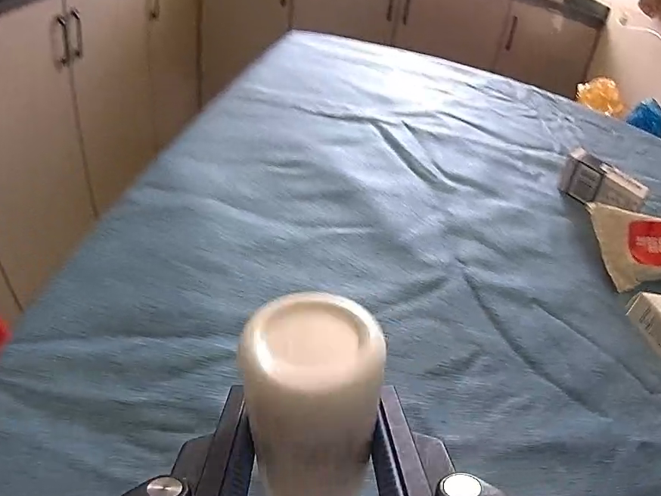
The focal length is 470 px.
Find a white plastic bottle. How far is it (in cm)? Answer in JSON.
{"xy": [313, 381], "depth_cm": 8.4}
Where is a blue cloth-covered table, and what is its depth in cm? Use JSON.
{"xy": [392, 169], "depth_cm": 34.6}
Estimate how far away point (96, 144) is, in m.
1.153
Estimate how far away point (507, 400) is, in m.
0.207
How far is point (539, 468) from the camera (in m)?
0.180
